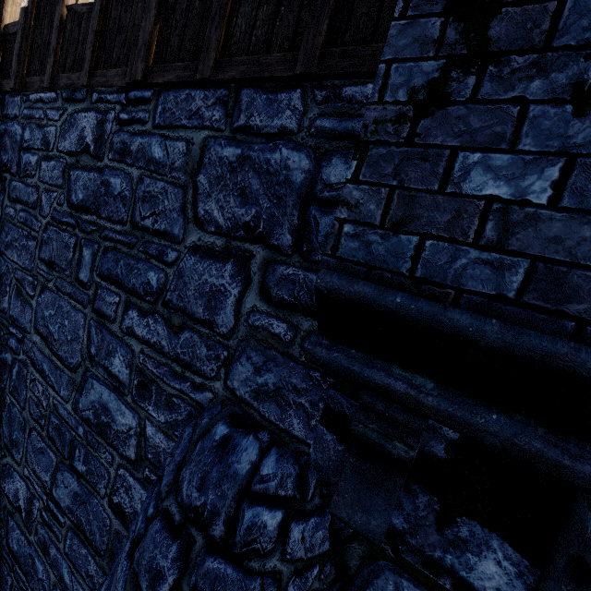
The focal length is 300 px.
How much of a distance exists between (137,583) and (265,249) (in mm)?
2337

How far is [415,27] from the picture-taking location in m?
1.34

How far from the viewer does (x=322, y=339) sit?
5.24ft

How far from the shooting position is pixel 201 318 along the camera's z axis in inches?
101

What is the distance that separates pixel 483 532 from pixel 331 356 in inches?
48.9

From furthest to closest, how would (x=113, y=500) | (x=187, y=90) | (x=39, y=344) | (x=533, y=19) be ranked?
1. (x=39, y=344)
2. (x=113, y=500)
3. (x=187, y=90)
4. (x=533, y=19)

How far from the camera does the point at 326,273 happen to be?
4.71ft

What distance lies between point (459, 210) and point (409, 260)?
0.28m

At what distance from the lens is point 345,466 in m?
1.76

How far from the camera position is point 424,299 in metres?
1.24

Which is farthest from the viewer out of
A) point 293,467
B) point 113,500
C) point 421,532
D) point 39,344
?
point 39,344

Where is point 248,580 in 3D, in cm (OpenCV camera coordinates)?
(-26, 161, 167)

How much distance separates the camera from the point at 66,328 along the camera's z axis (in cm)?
366

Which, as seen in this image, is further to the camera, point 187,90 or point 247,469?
point 187,90

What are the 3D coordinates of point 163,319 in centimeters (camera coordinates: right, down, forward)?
(-125, 23, 281)

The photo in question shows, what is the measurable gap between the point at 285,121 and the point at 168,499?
2806 millimetres

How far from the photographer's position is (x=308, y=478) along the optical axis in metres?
2.00

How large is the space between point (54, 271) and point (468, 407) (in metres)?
4.71

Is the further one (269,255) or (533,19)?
(269,255)

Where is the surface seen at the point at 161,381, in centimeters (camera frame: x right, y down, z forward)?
(-128, 82, 281)

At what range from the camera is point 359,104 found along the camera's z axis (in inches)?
76.5

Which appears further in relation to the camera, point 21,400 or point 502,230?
point 21,400

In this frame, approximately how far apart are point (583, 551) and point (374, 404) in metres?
0.97
